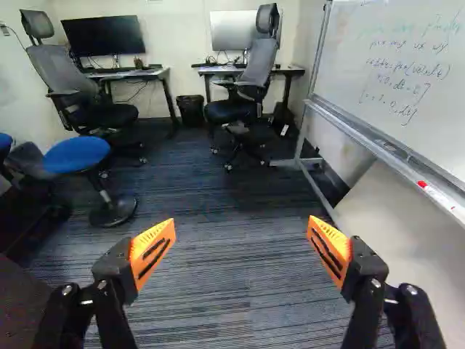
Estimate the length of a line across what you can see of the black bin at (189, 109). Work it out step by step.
Physical span ≈ 42.2 cm
Opposite edges: (189, 95), (189, 126)
Apparent span = 126 - 95 = 31 px
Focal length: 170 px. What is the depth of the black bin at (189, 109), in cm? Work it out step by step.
Distance = focal length × physical span / apparent span = 170 × 42.2 / 31 = 231.4 cm
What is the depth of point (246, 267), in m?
1.00
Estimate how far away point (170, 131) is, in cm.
247.0
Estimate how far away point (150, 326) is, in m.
0.80
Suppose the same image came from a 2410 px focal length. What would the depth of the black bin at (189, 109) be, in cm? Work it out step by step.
Distance = focal length × physical span / apparent span = 2410 × 42.2 / 31 = 3280.7 cm
